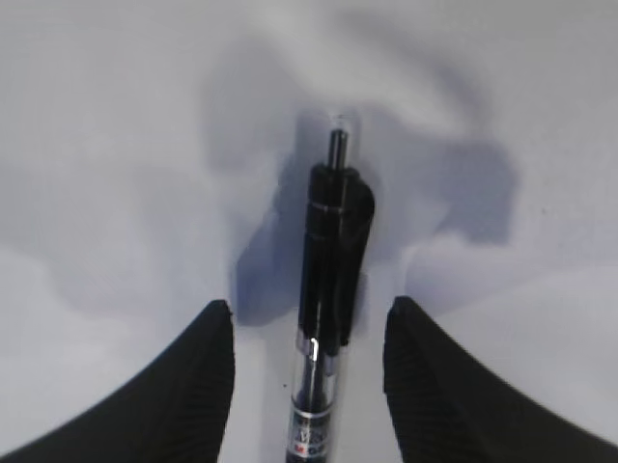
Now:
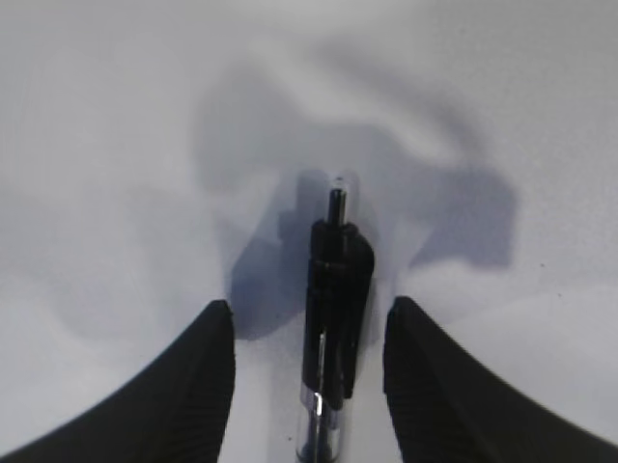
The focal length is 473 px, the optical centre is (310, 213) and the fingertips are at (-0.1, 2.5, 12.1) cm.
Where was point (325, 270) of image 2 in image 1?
[324, 214]
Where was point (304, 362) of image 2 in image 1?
[301, 306]
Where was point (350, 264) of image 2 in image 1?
[349, 207]
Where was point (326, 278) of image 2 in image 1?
[325, 222]
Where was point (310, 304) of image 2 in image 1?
[308, 248]
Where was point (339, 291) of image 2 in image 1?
[338, 236]
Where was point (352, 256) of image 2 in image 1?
[352, 199]
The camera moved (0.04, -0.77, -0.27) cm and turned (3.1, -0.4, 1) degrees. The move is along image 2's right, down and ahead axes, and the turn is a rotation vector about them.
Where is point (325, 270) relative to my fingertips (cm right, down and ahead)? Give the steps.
Match in image 1: (324, 214)
Lens distortion: small
Corrected for the turn = (324, 214) rotated by (-3.1, 0.4, -1) degrees = (328, 239)
Parallax in y = 239 - 270 = -31 px
Pixels from centre = 239 - 213 = 26 px
Depth = (focal length × move down - pixels from centre × move ahead) / parallax = (473 × (-0.77) - 26 × (-0.27)) / (-31) = (-364.21 - (-7.02)) / (-31) = -357.19 / (-31) = 11.5 cm
Right of the camera = (x - centre x) × depth / focal length = (325 - 310) × 11.5 / 473 = 0.4 cm
Down from the camera = (y - centre y) × depth / focal length = (270 - 213) × 11.5 / 473 = 1.4 cm
Offset = (right, down, depth) - fingertips = (0.4, 1.4, 11.5) - (-0.1, 2.5, 12.1) = (0.5, -1.1, -0.6) cm
Would closing now pinch that exact spot? maybe
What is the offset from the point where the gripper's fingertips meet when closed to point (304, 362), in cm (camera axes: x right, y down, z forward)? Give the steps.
Match in image 1: (301, 306)
Lens distortion: small
Corrected for the turn = (301, 306) rotated by (-3.1, 0.4, -1) degrees = (306, 333)
Parallax in y = 333 - 362 = -29 px
Pixels from centre = 333 - 213 = 120 px
Depth = (focal length × move down - pixels from centre × move ahead) / parallax = (473 × (-0.77) - 120 × (-0.27)) / (-29) = (-364.21 - (-32.4)) / (-29) = -331.81 / (-29) = 11.4 cm
Right of the camera = (x - centre x) × depth / focal length = (304 - 310) × 11.4 / 473 = -0.1 cm
Down from the camera = (y - centre y) × depth / focal length = (362 - 213) × 11.4 / 473 = 3.6 cm
Offset = (right, down, depth) - fingertips = (-0.1, 3.6, 11.4) - (-0.1, 2.5, 12.1) = (0.0, 1.1, -0.7) cm
Would closing now pinch that exact spot? yes
